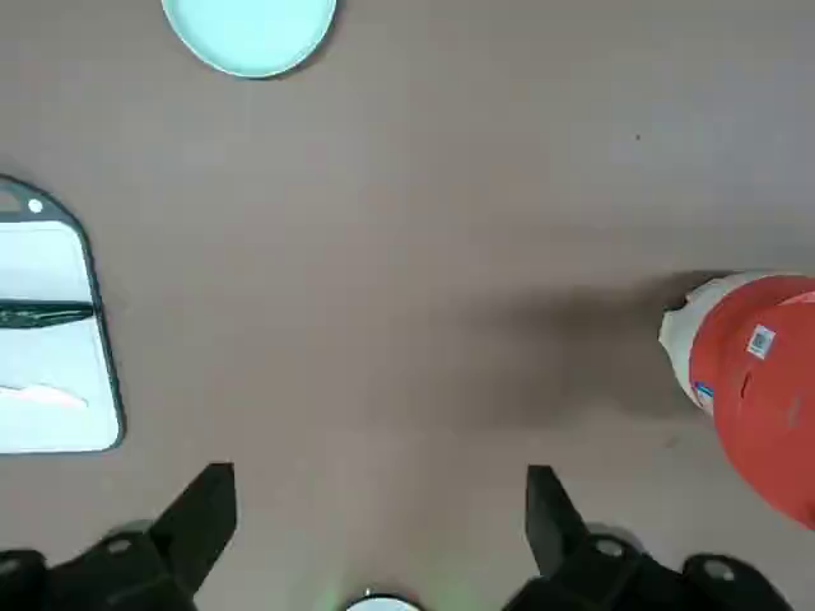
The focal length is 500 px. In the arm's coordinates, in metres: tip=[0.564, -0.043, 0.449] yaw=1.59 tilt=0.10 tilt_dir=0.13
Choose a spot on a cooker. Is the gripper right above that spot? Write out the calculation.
Cooker: at (764, 396)
Going straight down, the gripper lands at: (404, 268)
Gap right in the image ≈ 0.306 m
Gap up in the image ≈ -0.081 m
Image right, in the arm's axes = (cos(yaw), sin(yaw)) = (cos(1.59), sin(1.59)) = (-0.019, 1.000)
Image up, in the arm's axes = (-sin(yaw), cos(yaw)) = (-1.000, -0.019)
Move = gap right × image right + gap up × image up = 0.306 × (-0.019, 1.000) + (-0.081) × (-1.000, -0.019) = (0.075, 0.308) m
Target = tip + move = (0.564, -0.043) + (0.075, 0.308) = (0.639, 0.265) m
Distance to move = √(0.075² + 0.308²) = 0.317 m
Lined up (within 0.02 m)? 0.317 ≥ 0.02, so no
